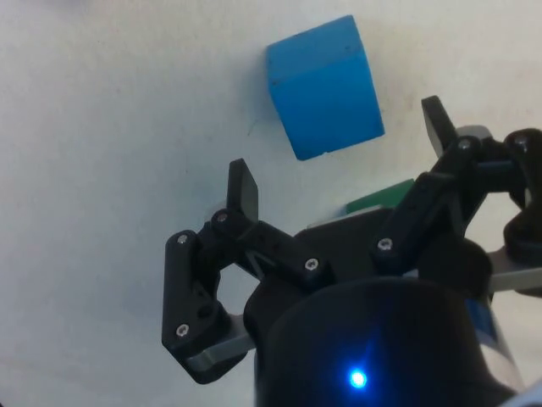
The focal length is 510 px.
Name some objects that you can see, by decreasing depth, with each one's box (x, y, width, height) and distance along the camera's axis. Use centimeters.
1. green block: [346, 179, 68, 35], 35.1 cm
2. blue cube: [267, 15, 117, 145], 25.5 cm

